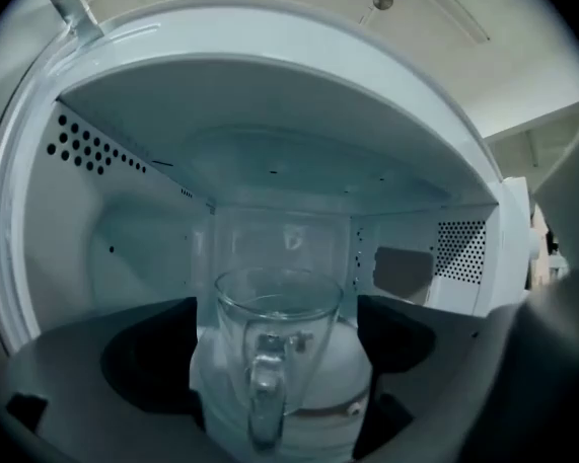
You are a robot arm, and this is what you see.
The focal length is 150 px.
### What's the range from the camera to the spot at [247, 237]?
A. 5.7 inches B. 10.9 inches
B

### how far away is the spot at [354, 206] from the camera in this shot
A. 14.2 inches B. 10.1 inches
B

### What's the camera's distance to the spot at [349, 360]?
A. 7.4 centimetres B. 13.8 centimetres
B

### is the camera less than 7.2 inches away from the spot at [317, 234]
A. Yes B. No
B

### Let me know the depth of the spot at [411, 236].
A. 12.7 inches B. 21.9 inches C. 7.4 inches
C

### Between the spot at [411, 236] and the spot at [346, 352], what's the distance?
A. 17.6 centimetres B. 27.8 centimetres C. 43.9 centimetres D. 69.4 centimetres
A

